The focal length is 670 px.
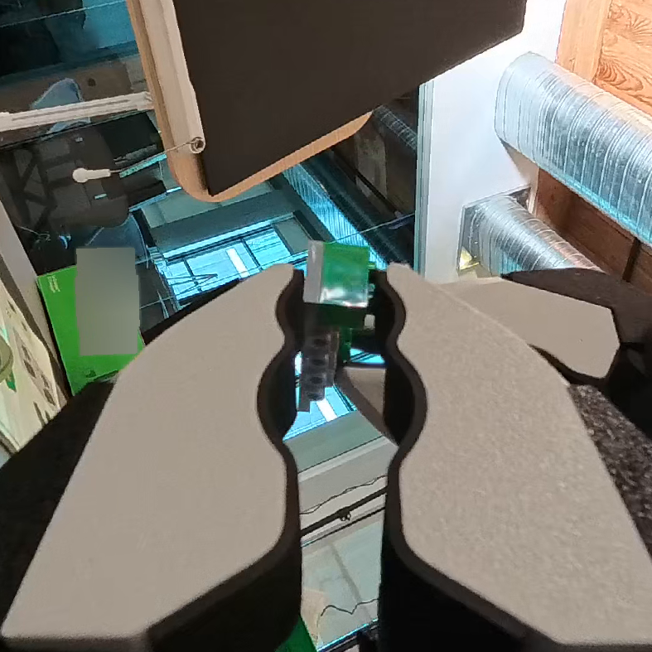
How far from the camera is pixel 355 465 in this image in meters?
4.837

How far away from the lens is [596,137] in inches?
113.62

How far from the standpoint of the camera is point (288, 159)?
61.2 centimetres

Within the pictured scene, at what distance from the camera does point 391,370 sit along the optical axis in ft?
0.331

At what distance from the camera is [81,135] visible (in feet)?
12.366

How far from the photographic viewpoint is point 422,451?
0.084 m

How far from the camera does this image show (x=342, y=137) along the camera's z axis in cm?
64.6

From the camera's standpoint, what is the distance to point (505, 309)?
0.187 metres
